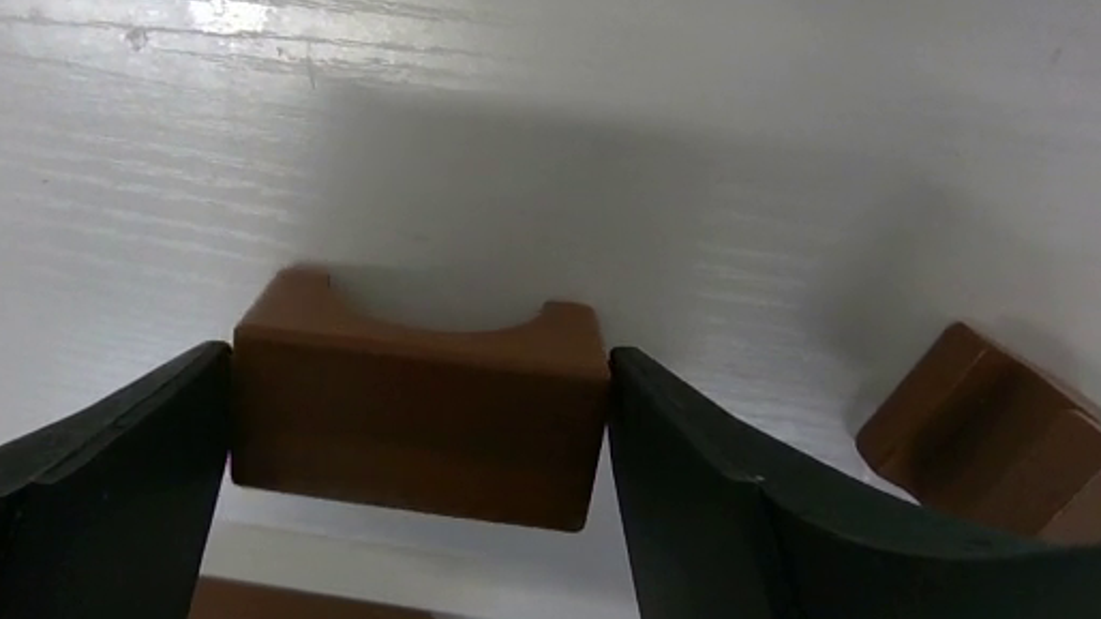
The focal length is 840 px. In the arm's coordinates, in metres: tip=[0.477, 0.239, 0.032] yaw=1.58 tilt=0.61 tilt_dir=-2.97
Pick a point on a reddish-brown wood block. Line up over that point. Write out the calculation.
Reddish-brown wood block: at (416, 429)
Spot straight below the gripper: (416, 363)
Gap right in the image ~ 0.003 m
Gap up in the image ~ -0.004 m
Image right, in the arm's axes = (cos(yaw), sin(yaw)) = (cos(1.58), sin(1.58)) = (-0.009, 1.000)
Image up, in the arm's axes = (-sin(yaw), cos(yaw)) = (-1.000, -0.009)
Move = gap right * image right + gap up * image up = 0.003 * (-0.009, 1.000) + (-0.004) * (-1.000, -0.009) = (0.004, 0.003) m
Target = tip + move = (0.477, 0.239) + (0.004, 0.003) = (0.481, 0.242) m
Distance to move = sqrt(0.004**2 + 0.003**2) = 0.005 m
Lined up before moving (within 0.02 m)? 0.005 < 0.02, so yes
